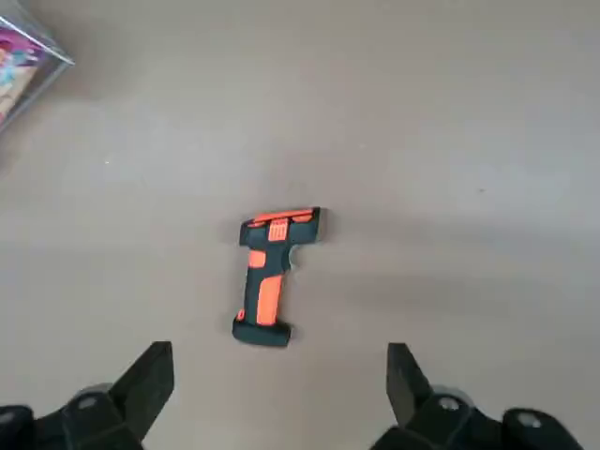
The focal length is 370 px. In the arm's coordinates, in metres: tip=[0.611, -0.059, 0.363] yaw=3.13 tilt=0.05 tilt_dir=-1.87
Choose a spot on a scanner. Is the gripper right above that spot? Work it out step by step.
Scanner: at (272, 275)
Going straight down, the gripper lands at: (296, 246)
Gap right in the picture ~ -0.031 m
Gap up in the picture ~ -0.031 m
Picture right, in the arm's axes = (cos(yaw), sin(yaw)) = (cos(3.13), sin(3.13)) = (-1.000, 0.012)
Picture up, in the arm's axes = (-sin(yaw), cos(yaw)) = (-0.012, -1.000)
Move = gap right * picture right + gap up * picture up = -0.031 * (-1.000, 0.012) + (-0.031) * (-0.012, -1.000) = (0.031, 0.031) m
Goal = tip + move = (0.611, -0.059) + (0.031, 0.031) = (0.642, -0.028) m
Length of the move = sqrt(0.031**2 + 0.031**2) = 0.044 m
Lined up (within 0.02 m)? 0.044 >= 0.02, so no
